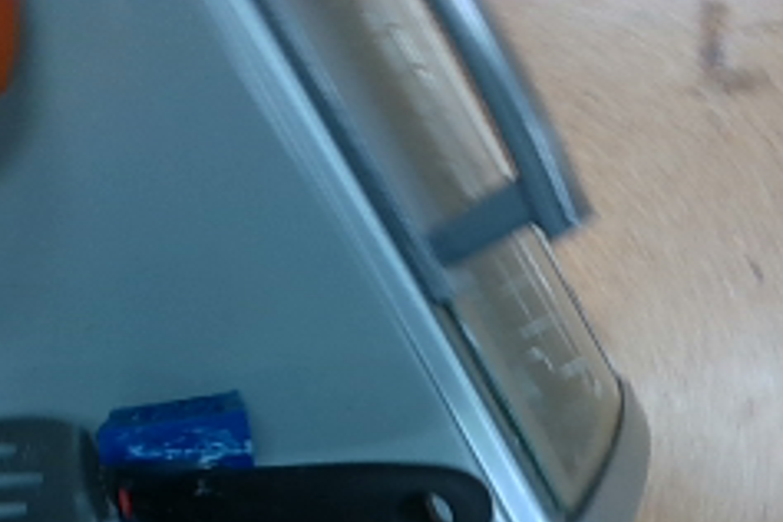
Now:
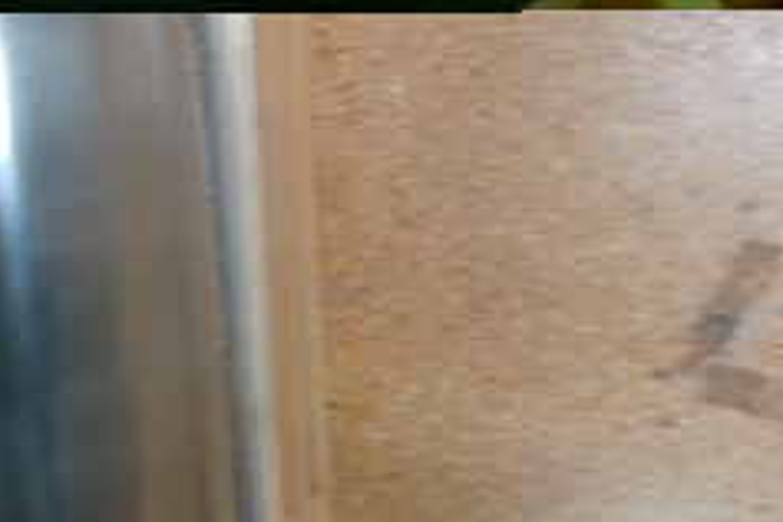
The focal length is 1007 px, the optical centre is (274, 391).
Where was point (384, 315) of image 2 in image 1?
hidden
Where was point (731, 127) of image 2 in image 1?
out of view
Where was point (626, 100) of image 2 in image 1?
out of view
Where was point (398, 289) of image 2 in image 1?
hidden
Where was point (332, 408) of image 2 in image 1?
hidden
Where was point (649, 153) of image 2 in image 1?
out of view
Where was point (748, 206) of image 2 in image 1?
out of view
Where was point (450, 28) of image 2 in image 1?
out of view
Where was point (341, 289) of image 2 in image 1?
hidden
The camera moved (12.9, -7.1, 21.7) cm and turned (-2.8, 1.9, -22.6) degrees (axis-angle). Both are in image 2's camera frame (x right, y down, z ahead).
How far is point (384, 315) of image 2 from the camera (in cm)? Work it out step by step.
Match in image 1: hidden, so can't triangulate
Depth ≈ 29.7 cm
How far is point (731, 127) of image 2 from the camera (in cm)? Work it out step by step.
Match in image 1: out of view, so can't triangulate
Depth ≈ 26.6 cm
